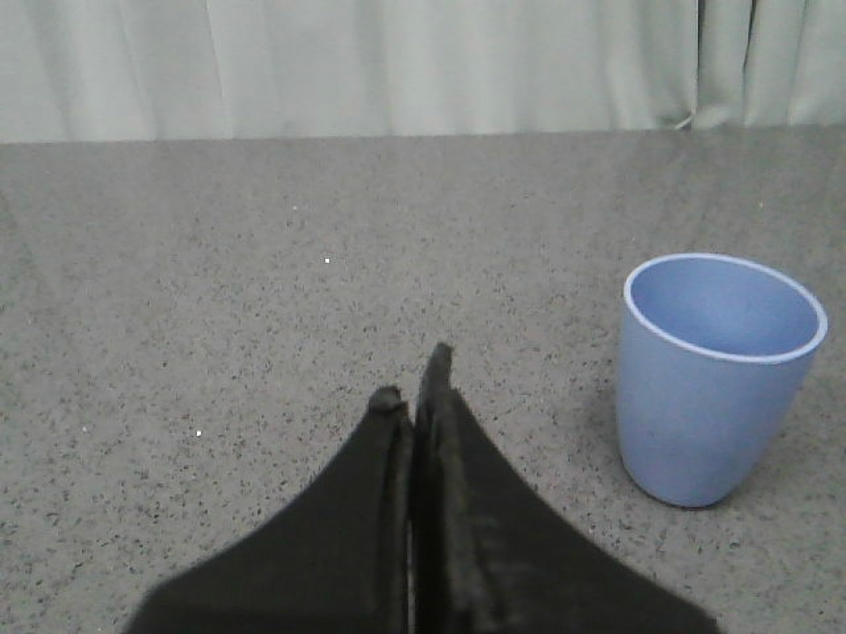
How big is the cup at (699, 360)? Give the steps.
Real size ≈ 11.7 cm
Edges: (639, 485), (748, 261)
Size in pixels = √((748 − 639)² + (485 − 261)²) = 249 px
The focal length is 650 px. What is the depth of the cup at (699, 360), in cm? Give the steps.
Distance from the camera = focal length × real size ÷ size in pixels = 650 × 11.7 ÷ 249 = 30.5 cm
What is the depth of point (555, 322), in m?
0.439
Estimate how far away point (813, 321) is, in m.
0.266
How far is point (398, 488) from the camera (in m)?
0.093
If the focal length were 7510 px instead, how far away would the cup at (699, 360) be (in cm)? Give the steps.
Distance from the camera = focal length × real size ÷ size in pixels = 7510 × 11.7 ÷ 249 = 352.9 cm
